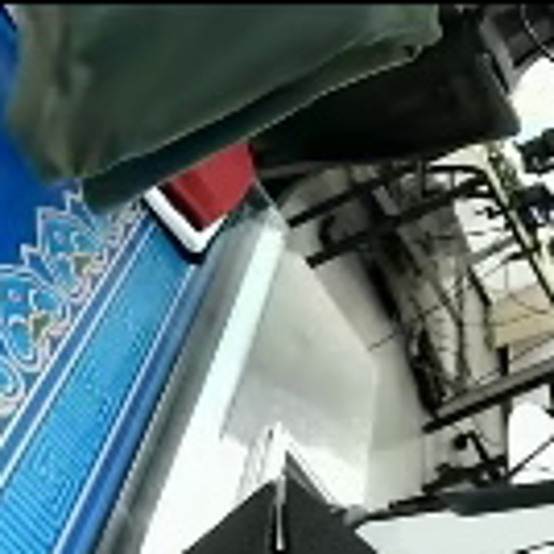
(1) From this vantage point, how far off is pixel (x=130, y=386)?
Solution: ~0.84 m.
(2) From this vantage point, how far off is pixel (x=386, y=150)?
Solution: ~1.82 m.
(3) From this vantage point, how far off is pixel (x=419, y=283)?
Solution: ~4.39 m.
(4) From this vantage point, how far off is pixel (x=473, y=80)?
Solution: ~1.70 m.
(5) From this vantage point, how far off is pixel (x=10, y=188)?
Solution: ~0.81 m.
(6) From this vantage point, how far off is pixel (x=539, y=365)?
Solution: ~3.63 m.
